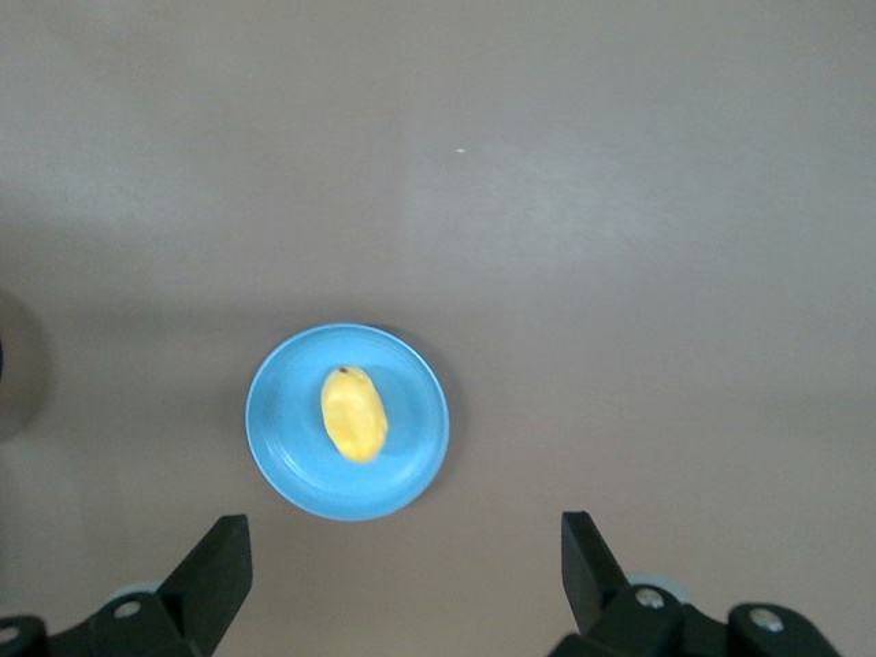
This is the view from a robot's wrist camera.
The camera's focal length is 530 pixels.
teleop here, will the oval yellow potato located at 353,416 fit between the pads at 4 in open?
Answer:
Yes.
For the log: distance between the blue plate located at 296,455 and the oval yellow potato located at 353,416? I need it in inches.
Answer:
Approximately 4.3 in.
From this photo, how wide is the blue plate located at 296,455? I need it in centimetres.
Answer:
Approximately 19.5 cm.
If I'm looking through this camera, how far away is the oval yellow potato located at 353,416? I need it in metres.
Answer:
Approximately 0.463 m.
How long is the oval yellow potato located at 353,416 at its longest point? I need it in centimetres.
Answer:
Approximately 8.7 cm.
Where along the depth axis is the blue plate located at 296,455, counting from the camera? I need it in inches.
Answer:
Approximately 20.9 in.
